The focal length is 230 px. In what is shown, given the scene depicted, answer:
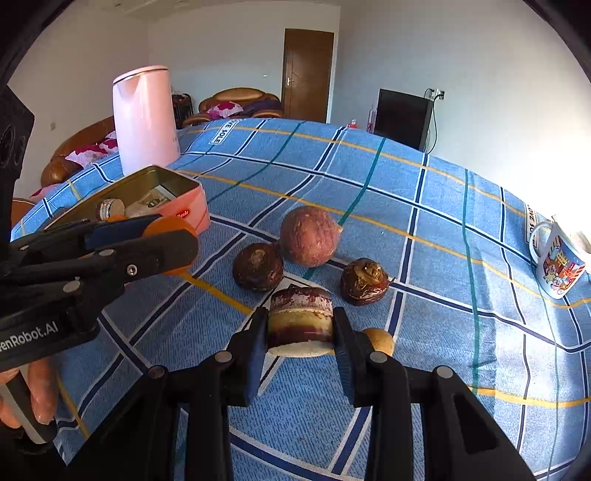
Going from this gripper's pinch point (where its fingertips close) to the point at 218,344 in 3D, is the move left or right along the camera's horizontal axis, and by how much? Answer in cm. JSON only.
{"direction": "left", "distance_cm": 5.4}

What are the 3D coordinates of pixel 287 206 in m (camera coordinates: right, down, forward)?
(-0.013, -0.055, 0.257)

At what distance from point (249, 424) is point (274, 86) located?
4.448 metres

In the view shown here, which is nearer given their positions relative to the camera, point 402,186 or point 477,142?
point 402,186

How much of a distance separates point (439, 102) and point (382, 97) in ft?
2.021

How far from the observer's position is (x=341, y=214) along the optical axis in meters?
0.254

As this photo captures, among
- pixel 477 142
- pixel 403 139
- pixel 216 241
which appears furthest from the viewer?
pixel 403 139

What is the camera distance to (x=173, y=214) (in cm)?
18.1

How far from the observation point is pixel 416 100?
1131mm

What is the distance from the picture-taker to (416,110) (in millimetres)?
1164

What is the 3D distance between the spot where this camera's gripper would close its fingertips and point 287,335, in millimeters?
34

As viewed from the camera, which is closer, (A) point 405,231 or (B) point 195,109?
(A) point 405,231

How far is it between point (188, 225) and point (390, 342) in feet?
0.446

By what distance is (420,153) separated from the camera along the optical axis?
12.11 inches

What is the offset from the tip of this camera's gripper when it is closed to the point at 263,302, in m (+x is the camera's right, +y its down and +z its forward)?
(-0.026, -0.002, 0.034)

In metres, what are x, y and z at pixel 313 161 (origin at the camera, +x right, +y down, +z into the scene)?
(0.023, -0.147, 0.335)

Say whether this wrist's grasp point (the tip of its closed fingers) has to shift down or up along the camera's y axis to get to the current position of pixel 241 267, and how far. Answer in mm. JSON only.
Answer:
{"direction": "up", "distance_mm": 27}

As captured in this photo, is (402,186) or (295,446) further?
(402,186)

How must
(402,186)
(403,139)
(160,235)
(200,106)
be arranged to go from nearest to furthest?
(160,235) < (402,186) < (403,139) < (200,106)

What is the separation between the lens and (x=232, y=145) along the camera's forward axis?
1.268ft

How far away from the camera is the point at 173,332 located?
0.441ft

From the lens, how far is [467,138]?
945mm

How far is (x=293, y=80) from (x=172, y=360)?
14.749 feet

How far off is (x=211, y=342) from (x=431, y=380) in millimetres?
129

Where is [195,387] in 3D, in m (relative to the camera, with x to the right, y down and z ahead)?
(-0.033, 0.043, 0.059)

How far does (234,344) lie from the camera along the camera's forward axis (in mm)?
86

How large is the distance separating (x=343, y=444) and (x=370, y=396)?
0.213 ft
